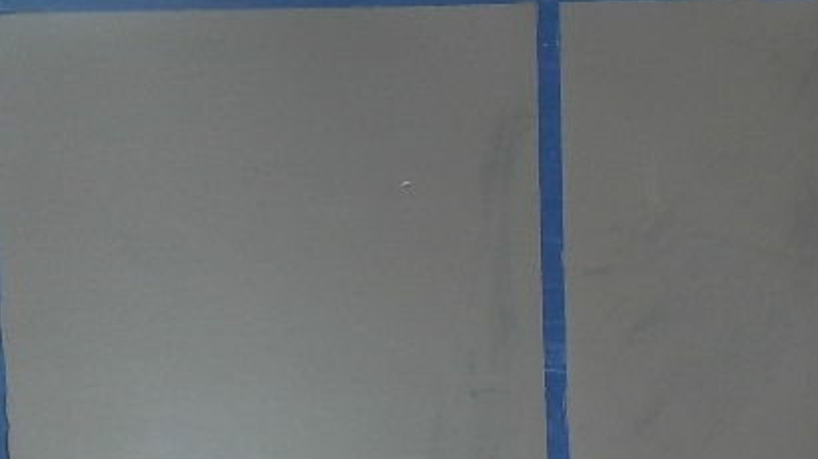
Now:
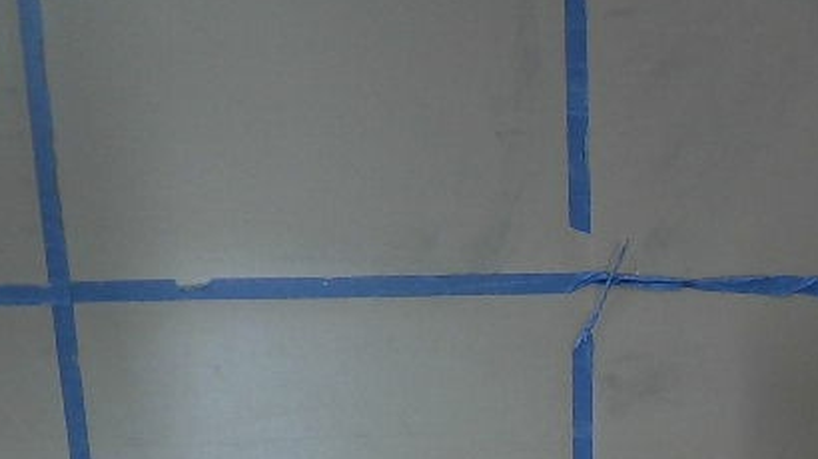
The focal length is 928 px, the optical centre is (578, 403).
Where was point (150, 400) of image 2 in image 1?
out of view
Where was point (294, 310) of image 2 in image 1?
out of view
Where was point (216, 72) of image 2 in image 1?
[180, 335]
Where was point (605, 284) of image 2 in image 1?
out of view
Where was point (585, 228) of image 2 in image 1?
out of view
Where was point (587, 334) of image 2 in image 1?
out of view
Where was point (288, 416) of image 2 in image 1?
out of view
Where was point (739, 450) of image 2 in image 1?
out of view
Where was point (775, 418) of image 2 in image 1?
out of view
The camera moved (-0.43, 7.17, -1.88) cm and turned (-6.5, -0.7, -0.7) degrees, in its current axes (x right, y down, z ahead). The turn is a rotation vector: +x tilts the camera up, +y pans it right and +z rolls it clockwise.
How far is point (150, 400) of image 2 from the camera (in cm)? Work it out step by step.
Match in image 1: out of view, so can't triangulate
Depth by eye: about 44.5 cm
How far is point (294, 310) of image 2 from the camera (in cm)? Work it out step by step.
Match in image 1: out of view, so can't triangulate
Depth by eye: about 43.8 cm
